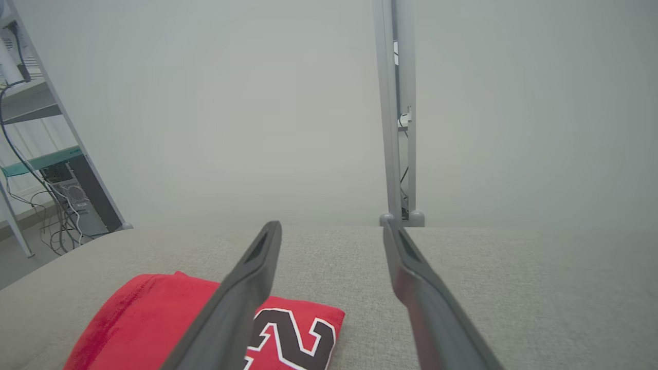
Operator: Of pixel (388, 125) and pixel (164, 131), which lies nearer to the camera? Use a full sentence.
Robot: Of the two, pixel (388, 125) and pixel (164, 131), the one nearest the camera is pixel (388, 125).
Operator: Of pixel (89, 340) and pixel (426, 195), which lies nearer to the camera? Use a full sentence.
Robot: Of the two, pixel (89, 340) and pixel (426, 195), the one nearest the camera is pixel (89, 340).
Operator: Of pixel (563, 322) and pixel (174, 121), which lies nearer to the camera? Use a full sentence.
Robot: Of the two, pixel (563, 322) and pixel (174, 121), the one nearest the camera is pixel (563, 322).
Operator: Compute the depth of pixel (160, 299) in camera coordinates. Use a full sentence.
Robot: The camera is separated from pixel (160, 299) by 0.241m.
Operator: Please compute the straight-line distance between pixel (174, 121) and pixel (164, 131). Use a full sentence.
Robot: The 3D distance between pixel (174, 121) and pixel (164, 131) comes to 0.055m.
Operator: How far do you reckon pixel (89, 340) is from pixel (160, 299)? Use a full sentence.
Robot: As the crow flies, pixel (89, 340) to pixel (160, 299) is 0.059m.
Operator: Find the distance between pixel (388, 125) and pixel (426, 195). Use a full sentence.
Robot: The Euclidean distance from pixel (388, 125) to pixel (426, 195) measures 0.203m.
